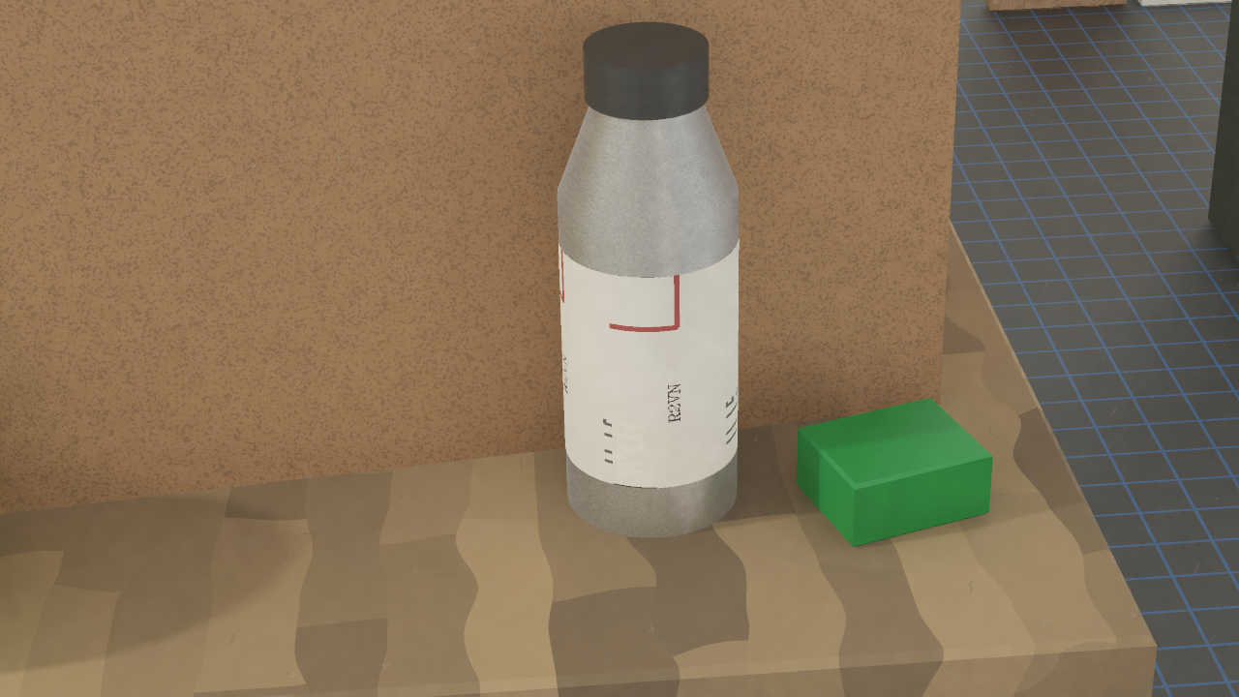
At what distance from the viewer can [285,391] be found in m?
0.63

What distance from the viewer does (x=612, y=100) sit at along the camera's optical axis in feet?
1.85

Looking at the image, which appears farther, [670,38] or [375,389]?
[375,389]

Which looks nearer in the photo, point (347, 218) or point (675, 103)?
point (675, 103)

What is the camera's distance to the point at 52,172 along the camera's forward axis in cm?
58.6

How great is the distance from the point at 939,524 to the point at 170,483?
0.20 meters

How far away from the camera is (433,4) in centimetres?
58.4

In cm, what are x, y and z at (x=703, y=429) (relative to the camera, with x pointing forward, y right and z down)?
(60.1, 2.1, 2.0)

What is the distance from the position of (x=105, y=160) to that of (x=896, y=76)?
201 millimetres

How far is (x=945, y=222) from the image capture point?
0.64m

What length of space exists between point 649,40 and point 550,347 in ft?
0.33

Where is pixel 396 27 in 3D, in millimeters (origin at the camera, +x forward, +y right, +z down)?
(585, -54, -78)

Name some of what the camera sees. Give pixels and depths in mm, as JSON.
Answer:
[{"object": "block", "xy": [893, 471], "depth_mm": 603}]

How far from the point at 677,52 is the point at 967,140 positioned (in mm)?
2604

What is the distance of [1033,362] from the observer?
2.61 metres

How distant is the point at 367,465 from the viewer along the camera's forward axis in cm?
64.2

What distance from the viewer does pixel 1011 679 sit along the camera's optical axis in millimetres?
572
